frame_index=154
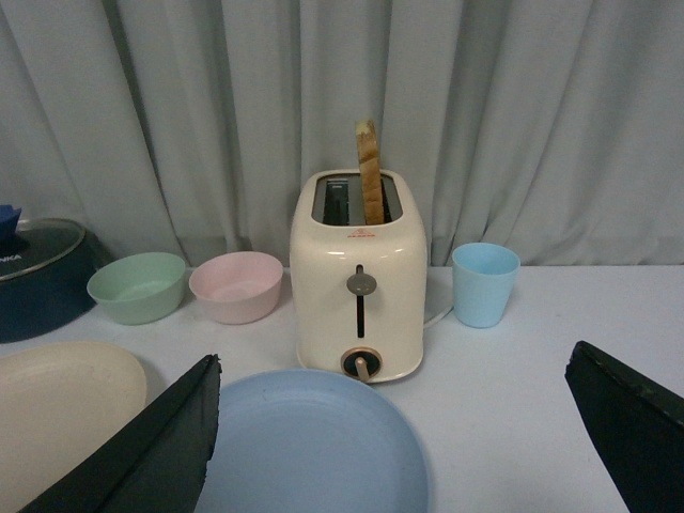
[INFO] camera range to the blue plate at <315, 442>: 37.1 cm
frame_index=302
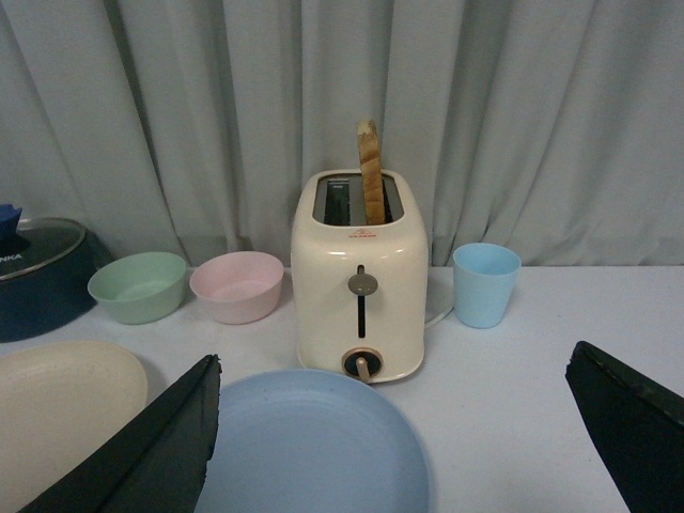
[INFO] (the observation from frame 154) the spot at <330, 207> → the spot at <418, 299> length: 14.3 cm
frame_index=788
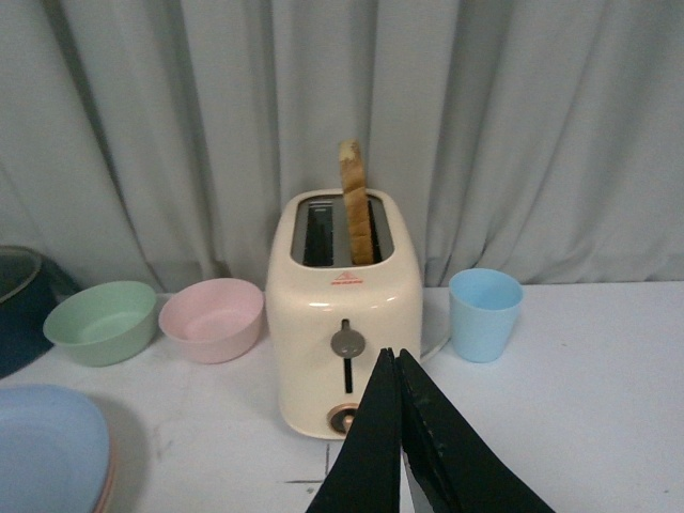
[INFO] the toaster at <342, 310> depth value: 30.9 cm
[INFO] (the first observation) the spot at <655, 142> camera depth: 50.6 cm
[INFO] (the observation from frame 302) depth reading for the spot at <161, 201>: 57.4 cm
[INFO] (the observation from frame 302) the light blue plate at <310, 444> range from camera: 37.0 cm
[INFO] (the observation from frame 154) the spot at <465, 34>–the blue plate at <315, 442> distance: 44.1 cm
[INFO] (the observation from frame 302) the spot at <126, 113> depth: 50.0 cm
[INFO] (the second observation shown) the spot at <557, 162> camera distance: 52.4 cm
